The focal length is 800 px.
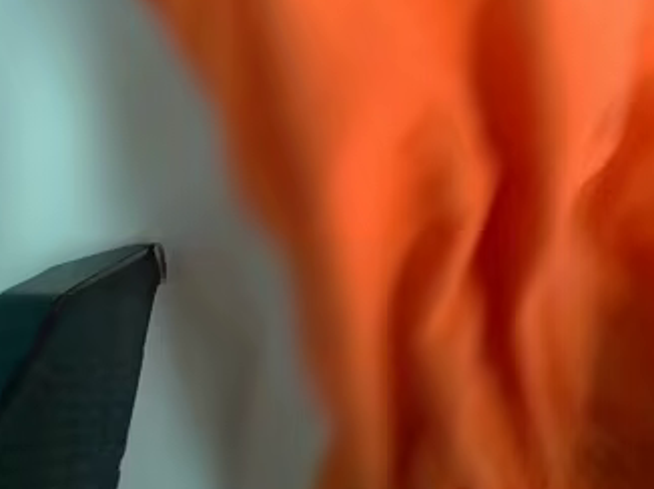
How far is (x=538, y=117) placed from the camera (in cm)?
8.7

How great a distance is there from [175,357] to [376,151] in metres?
0.04

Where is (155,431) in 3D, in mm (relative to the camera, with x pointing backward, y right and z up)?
(-98, -20, -22)

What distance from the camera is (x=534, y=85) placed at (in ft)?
0.29

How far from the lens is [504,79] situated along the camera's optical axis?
3.45 inches

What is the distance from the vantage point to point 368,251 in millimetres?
81

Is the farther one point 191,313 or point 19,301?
point 191,313

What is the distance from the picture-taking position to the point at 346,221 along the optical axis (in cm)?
8.0

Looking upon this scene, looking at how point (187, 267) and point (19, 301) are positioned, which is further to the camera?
point (187, 267)

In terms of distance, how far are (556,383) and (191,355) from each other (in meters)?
0.04

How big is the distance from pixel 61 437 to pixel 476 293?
0.04m

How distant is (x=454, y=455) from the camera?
8.1 centimetres

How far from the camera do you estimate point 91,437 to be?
81 mm

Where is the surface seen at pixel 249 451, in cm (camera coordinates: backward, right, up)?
(-10.0, -0.9, -2.5)

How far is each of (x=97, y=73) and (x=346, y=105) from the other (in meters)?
0.04

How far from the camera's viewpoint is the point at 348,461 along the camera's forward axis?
8.0cm

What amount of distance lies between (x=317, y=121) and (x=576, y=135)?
0.101 feet

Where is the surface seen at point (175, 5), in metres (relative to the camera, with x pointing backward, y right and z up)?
(-0.089, -0.017, 0.027)

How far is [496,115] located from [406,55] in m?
0.01

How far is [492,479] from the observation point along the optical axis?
83mm
